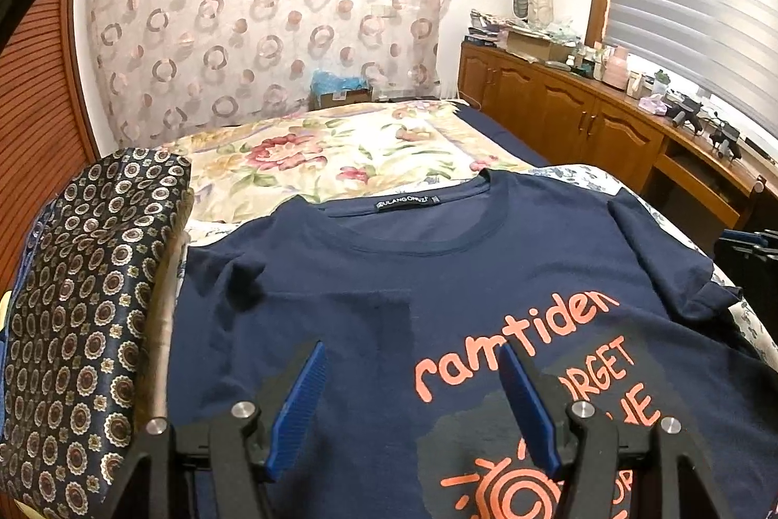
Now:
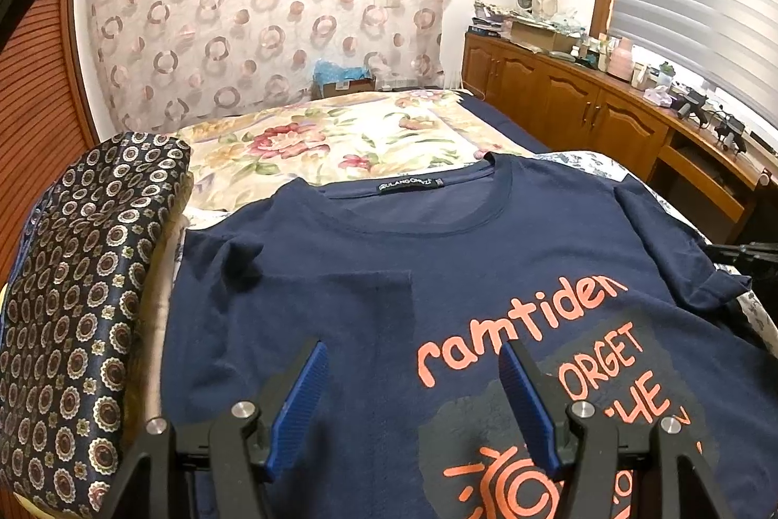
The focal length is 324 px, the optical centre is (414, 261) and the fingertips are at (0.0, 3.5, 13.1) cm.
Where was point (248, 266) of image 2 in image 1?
[252, 284]
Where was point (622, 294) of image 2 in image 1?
[614, 309]
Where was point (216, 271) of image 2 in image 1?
[220, 290]
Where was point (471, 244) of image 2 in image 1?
[467, 262]
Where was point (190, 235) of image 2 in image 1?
[192, 252]
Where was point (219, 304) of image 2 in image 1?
[224, 322]
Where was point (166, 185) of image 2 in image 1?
[168, 203]
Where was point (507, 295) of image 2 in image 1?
[501, 312]
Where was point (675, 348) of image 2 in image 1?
[667, 360]
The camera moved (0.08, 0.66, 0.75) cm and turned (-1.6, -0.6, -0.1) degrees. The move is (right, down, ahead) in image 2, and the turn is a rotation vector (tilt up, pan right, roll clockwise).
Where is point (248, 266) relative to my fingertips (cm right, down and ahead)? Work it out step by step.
Same point in image 1: (252, 284)
Lens distortion: too large to triangulate
Depth by eye: about 19.9 cm
Right of the camera: about -11.3 cm
Down from the camera: about 0.4 cm
From the fingertips = (right, down, depth) - fingertips = (-11.3, 0.4, 19.9) - (0.0, 3.5, 13.1) = (-11.3, -3.1, 6.8) cm
Would the fingertips close on that exact spot? no
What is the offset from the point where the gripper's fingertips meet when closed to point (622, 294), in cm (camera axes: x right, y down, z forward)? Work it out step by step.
Same point in image 1: (614, 309)
Lens distortion: too large to triangulate
Depth by eye: about 20.4 cm
Right of the camera: about 15.5 cm
Down from the camera: about 2.5 cm
From the fingertips = (right, down, depth) - fingertips = (15.5, 2.5, 20.4) - (0.0, 3.5, 13.1) = (15.5, -1.0, 7.3) cm
Would the fingertips close on that exact spot? no
